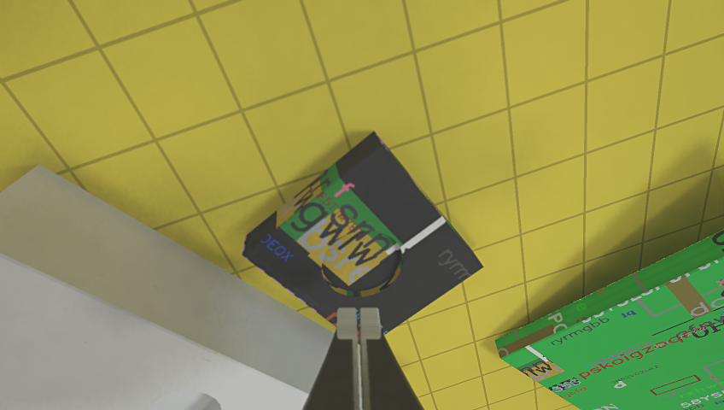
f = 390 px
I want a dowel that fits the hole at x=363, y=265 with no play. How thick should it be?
28 millimetres.
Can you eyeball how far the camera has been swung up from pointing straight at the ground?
31°.
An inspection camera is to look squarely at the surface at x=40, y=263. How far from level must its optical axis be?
0°.
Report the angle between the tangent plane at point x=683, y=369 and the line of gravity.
77°.
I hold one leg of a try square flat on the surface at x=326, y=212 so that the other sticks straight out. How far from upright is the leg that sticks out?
0°.
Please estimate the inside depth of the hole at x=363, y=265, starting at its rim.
3 millimetres.
